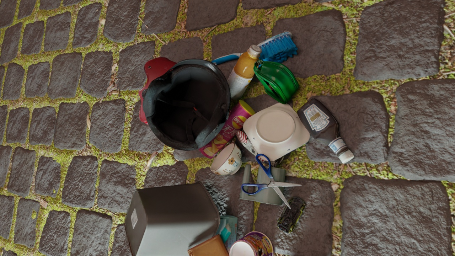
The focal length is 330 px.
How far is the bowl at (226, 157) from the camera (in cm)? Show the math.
Edge pixels: (231, 142), (231, 174)
True size across the line of sight: about 10.1 cm
Size in pixels = 174 - 142 = 32 px
Depth = focal length * true size / size in pixels = 330 * 10.1 / 32 = 104.2 cm
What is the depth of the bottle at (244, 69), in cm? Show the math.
Edge pixels: (260, 47), (231, 98)
True size across the line of sight: about 18.3 cm
Size in pixels = sqrt((260 - 231)^2 + (98 - 47)^2) = 59 px
Depth = focal length * true size / size in pixels = 330 * 18.3 / 59 = 102.4 cm
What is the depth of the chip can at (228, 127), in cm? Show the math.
Edge pixels: (248, 104), (204, 156)
True size across the line of sight: about 22.0 cm
Size in pixels = sqrt((248 - 204)^2 + (156 - 104)^2) = 68 px
Depth = focal length * true size / size in pixels = 330 * 22.0 / 68 = 106.8 cm
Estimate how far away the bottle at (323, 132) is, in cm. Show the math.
Edge pixels: (305, 103), (349, 161)
True size across the line of sight: about 20.2 cm
Size in pixels = sqrt((349 - 305)^2 + (161 - 103)^2) = 73 px
Depth = focal length * true size / size in pixels = 330 * 20.2 / 73 = 91.3 cm
